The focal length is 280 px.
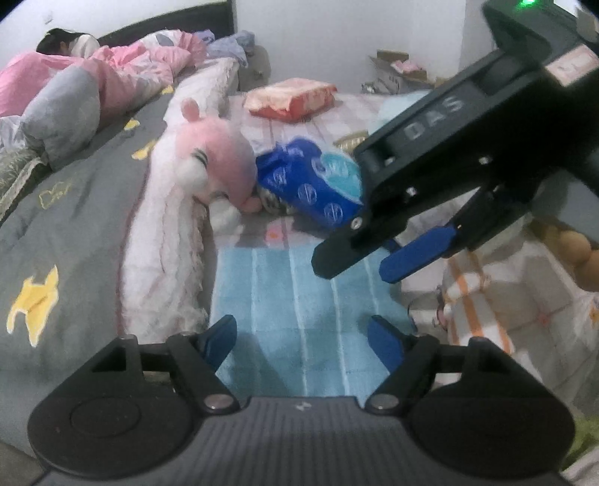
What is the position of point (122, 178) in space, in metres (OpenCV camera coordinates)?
(-0.185, -0.078, 0.238)

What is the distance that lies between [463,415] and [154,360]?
0.093 metres

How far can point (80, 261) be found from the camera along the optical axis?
151 mm

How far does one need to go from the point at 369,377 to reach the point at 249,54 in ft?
6.437

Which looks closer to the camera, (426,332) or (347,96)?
(426,332)

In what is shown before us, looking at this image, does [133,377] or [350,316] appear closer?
[133,377]

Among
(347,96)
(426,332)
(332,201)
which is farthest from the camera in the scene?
(347,96)

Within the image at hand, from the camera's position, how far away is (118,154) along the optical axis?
12.58 inches

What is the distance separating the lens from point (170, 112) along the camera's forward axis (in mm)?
421

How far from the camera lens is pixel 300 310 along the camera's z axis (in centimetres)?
18.5

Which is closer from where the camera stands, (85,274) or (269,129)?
(85,274)

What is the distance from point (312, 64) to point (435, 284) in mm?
1973

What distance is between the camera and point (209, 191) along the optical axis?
0.726 feet

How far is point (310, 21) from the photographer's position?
139.8 cm

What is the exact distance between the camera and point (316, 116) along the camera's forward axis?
49.2cm

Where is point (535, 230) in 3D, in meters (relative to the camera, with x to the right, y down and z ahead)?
(0.289, -0.030, 0.258)

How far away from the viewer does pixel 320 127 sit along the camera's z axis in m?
0.451

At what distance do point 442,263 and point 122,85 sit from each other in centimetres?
70.0

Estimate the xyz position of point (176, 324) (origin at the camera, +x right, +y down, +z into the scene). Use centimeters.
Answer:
(-7.8, 4.3, 15.7)

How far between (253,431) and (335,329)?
138 mm

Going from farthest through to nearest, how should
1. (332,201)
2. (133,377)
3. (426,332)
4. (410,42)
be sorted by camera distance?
(410,42) → (332,201) → (426,332) → (133,377)

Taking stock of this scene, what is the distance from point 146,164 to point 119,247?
0.416 feet

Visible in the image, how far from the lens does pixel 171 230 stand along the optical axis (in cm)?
19.9
